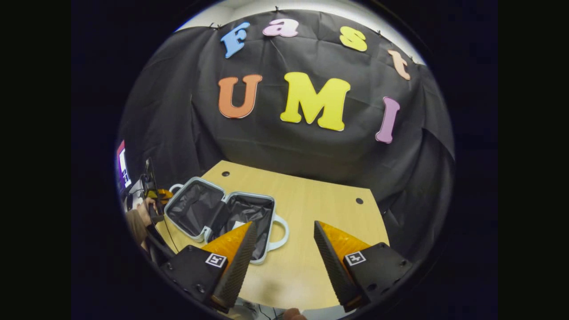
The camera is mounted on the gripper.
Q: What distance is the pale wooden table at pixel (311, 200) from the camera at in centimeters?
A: Estimated at 67.7 centimeters.
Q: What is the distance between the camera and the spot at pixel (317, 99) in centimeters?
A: Somewhere near 63.0 centimeters.
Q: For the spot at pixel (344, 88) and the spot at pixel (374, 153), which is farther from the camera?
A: The spot at pixel (374, 153).
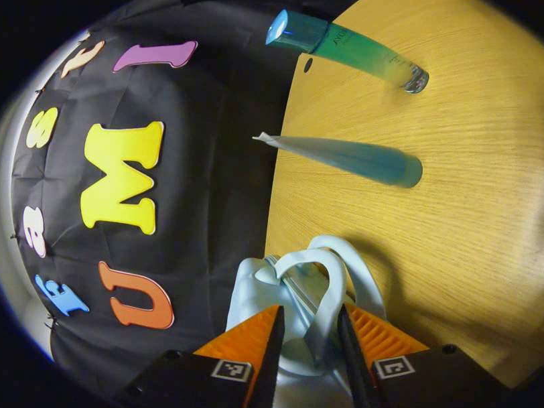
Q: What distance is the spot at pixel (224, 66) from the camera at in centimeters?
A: Estimated at 52.3 centimeters.
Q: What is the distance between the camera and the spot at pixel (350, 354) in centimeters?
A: Somewhere near 6.9 centimeters.
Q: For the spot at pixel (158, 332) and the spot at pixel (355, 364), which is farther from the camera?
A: The spot at pixel (158, 332).
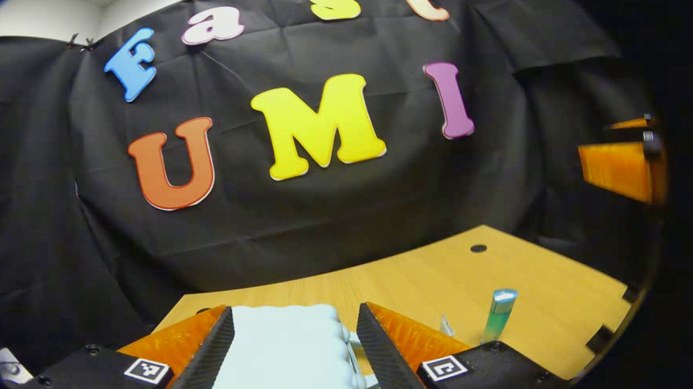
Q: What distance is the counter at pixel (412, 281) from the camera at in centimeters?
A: Estimated at 59.5 centimeters.
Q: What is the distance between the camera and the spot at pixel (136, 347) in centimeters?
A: Somewhere near 6.3 centimeters.
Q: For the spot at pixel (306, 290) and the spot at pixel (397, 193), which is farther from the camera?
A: The spot at pixel (397, 193).
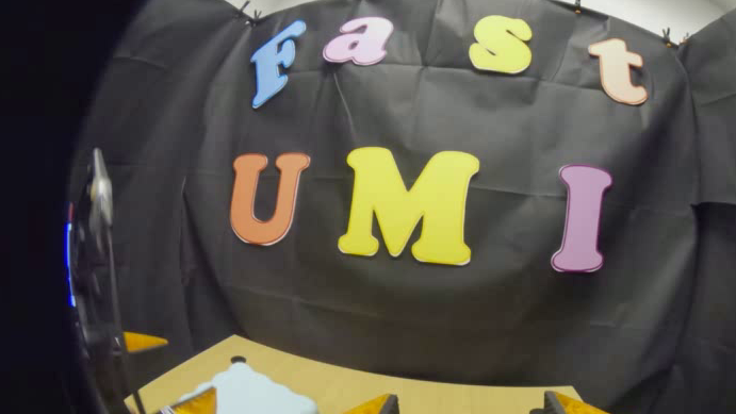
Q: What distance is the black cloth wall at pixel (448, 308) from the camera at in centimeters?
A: Estimated at 77.8 centimeters.
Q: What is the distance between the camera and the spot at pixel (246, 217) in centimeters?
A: Somewhere near 104.1 centimeters.
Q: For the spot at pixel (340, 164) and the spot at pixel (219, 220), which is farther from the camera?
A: The spot at pixel (219, 220).
